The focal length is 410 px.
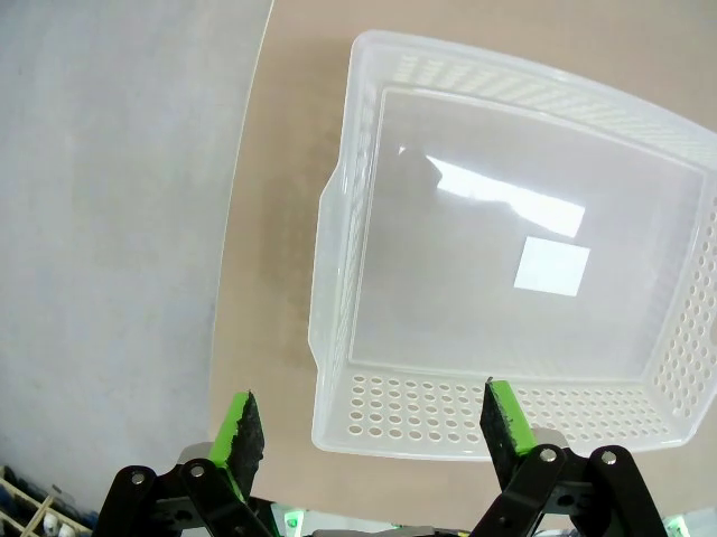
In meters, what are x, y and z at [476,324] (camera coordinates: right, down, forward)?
(0.080, 0.034, 0.265)

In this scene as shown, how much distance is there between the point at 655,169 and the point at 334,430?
273 millimetres

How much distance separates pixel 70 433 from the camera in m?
1.498

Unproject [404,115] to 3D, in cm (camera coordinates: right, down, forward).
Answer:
(2.7, -9.1, 22.1)

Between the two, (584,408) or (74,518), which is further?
(74,518)

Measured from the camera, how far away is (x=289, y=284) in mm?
261

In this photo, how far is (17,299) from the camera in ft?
4.130

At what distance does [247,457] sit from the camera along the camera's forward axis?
0.107m

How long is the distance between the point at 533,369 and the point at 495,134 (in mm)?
171

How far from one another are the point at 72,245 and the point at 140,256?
30.3cm

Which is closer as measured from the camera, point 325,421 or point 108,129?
point 325,421

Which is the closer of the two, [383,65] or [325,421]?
[383,65]

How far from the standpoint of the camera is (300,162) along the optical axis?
0.234 m

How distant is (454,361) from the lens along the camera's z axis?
275mm

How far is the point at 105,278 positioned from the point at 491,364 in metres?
1.338

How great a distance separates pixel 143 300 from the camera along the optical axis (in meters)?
1.229

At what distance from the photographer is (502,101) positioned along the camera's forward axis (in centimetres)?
21.1

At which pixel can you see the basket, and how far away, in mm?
(448, 413), 245 mm
